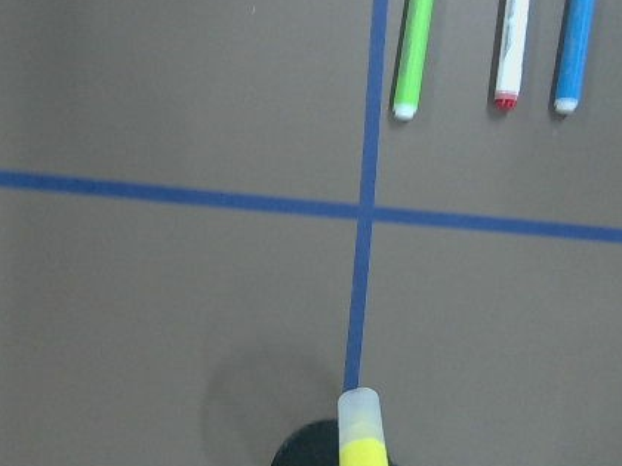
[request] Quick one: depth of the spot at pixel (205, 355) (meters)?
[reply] around 0.44 m
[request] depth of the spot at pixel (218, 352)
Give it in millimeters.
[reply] around 440 mm
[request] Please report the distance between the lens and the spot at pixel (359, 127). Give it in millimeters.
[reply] around 454 mm
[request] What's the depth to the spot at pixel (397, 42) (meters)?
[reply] around 0.46 m
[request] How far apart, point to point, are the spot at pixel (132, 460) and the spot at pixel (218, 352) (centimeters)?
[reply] around 9 cm
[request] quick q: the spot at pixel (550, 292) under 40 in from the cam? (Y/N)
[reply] Y
